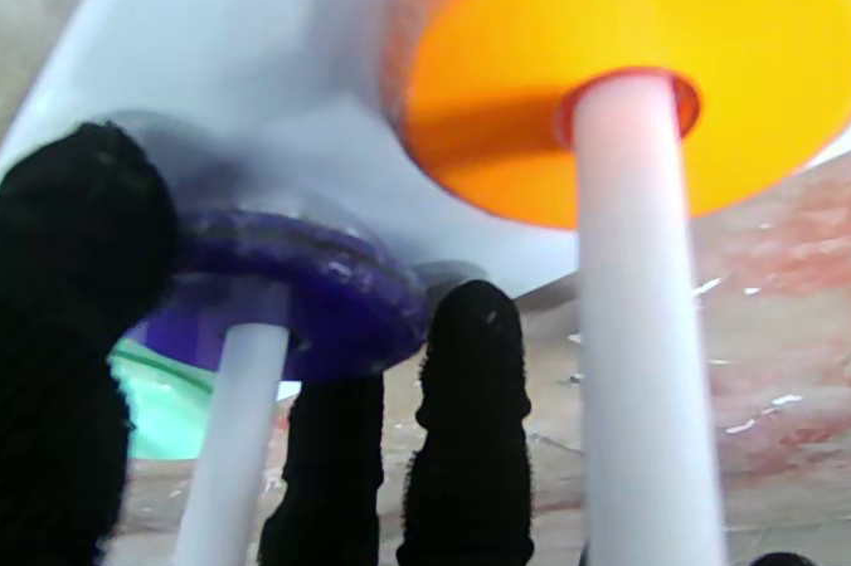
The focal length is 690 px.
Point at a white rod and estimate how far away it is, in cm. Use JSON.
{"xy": [225, 487], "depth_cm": 11.0}
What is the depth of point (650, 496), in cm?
6.1
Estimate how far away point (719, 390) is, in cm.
23.2
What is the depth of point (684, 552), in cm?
6.0
